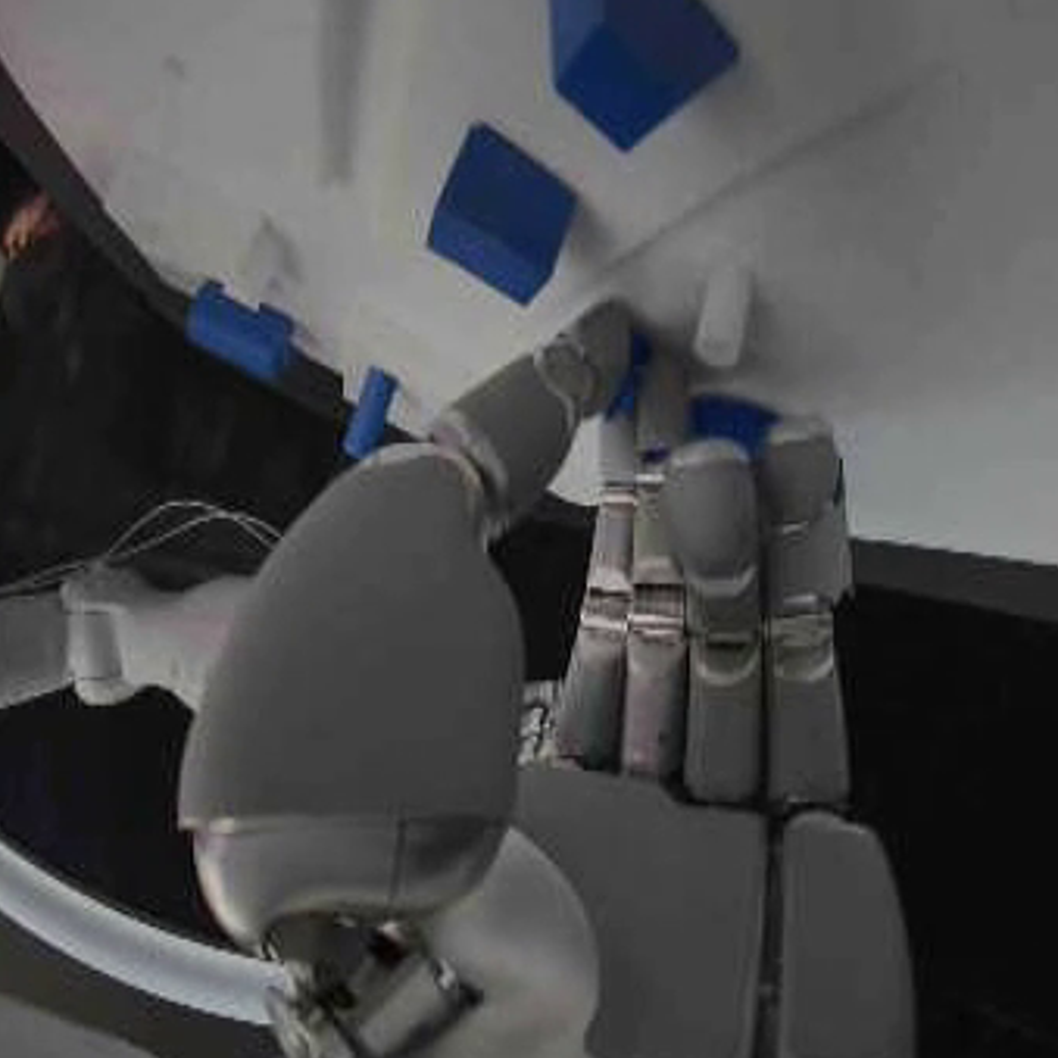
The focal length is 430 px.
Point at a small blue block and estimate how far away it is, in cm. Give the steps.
Location: (500, 216)
Edges: (469, 265), (535, 163)
Span in the image = √((535 - 469)² + (265 - 163)²) = 121 px
True span ≈ 1.8 cm
Depth = focal length · true span / span in the image = 430 · 1.8 / 121 = 6.4 cm
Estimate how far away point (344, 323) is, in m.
0.19
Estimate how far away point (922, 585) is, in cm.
16.7
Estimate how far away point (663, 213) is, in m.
0.06
